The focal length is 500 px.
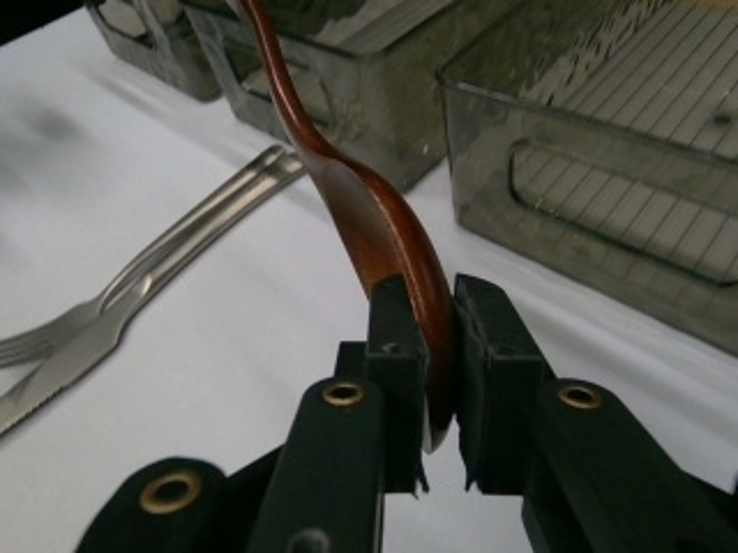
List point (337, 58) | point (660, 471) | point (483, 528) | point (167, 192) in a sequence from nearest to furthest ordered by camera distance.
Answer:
point (660, 471) < point (483, 528) < point (337, 58) < point (167, 192)

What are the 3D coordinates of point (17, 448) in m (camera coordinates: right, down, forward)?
(-0.143, 0.070, 0.206)

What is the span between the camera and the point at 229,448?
0.19 meters

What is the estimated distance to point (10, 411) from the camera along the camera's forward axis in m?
0.21

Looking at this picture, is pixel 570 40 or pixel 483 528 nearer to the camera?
pixel 483 528

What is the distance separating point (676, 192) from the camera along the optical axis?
0.14 meters

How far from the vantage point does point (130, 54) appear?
1.286ft

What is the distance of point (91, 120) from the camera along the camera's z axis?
368 mm

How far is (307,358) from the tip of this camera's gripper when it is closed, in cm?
10.3

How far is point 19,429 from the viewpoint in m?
0.21

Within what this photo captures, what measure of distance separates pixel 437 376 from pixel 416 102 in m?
0.17

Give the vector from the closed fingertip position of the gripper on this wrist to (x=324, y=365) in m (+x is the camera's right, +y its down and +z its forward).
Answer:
(-0.029, 0.029, 0.088)

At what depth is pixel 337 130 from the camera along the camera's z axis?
9.66 inches

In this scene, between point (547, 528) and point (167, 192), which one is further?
point (167, 192)

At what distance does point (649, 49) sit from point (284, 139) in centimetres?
22.4

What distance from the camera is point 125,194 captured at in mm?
301

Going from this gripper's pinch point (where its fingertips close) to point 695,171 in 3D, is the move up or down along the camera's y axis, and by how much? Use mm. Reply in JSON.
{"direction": "up", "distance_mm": 35}

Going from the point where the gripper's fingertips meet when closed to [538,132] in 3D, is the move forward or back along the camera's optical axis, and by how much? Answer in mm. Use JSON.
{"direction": "forward", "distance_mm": 53}

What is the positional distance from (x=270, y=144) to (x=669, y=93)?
225 millimetres

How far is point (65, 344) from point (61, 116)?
235mm

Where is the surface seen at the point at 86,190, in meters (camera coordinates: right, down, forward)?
(-0.175, -0.054, 0.313)

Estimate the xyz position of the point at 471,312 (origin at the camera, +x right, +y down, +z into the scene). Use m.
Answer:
(0.018, 0.006, 0.086)

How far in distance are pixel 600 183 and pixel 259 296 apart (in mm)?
167

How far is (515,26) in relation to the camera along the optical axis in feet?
0.69

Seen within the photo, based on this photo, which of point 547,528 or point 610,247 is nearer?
point 547,528

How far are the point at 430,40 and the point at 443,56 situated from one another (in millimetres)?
15

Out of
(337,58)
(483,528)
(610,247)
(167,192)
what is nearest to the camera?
(483,528)
